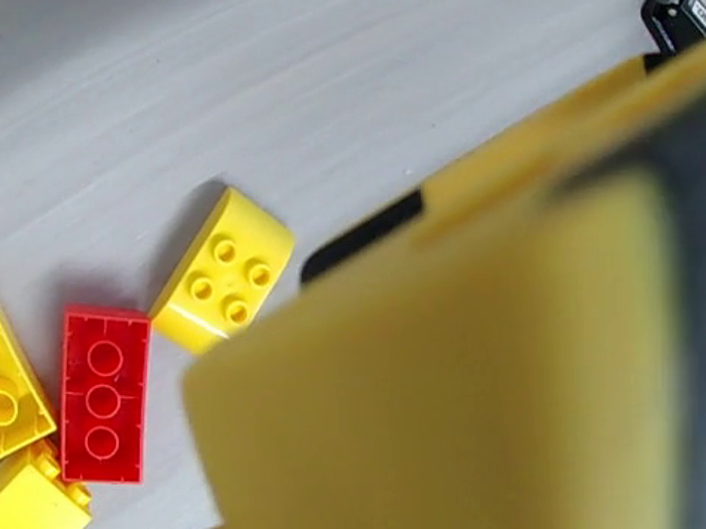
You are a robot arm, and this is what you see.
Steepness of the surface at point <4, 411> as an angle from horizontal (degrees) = 4
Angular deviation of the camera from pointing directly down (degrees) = 29
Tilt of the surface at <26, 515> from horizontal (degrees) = 1
